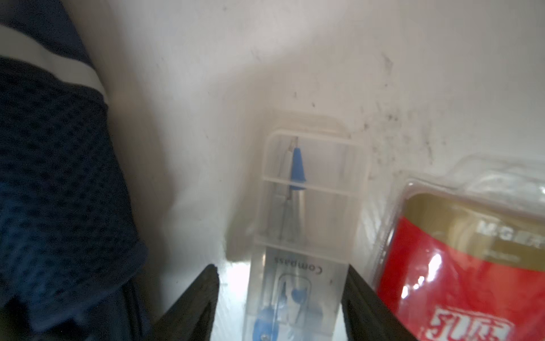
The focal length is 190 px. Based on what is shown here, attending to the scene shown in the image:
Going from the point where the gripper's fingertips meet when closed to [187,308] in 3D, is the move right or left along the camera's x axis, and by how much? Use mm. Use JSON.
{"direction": "left", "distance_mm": 32}

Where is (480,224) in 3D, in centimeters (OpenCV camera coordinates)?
(8.5, 2.3, 7.9)

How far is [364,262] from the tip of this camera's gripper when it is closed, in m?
0.04

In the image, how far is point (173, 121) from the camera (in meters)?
0.09

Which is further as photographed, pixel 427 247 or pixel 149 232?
pixel 149 232

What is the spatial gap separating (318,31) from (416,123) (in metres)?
0.06

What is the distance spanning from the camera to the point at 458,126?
8.0 centimetres

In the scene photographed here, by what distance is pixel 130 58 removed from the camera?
89 millimetres

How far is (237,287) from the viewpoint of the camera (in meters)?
0.10

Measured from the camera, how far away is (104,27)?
88 millimetres

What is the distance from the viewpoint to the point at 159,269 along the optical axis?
10.9cm

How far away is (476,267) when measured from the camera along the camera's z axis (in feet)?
0.27

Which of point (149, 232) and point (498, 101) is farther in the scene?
point (149, 232)

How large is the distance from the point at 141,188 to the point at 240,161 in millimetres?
57

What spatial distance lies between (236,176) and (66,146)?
0.06m

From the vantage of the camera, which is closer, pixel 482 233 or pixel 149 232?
pixel 482 233

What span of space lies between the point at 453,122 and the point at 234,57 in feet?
0.32

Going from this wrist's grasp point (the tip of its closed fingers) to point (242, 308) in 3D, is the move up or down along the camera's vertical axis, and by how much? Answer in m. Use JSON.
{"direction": "down", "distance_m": 0.024}

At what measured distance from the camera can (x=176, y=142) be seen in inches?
3.72

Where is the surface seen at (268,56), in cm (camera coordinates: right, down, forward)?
(-0.4, -4.5, 8.3)

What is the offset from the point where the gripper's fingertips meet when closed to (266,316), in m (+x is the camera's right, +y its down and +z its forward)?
(-0.003, 0.012, -0.009)

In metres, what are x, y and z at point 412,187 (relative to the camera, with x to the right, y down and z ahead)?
(0.061, 0.009, 0.086)

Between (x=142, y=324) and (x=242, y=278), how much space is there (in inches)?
2.20

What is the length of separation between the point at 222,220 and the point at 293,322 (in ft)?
0.18

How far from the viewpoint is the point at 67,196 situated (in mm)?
64
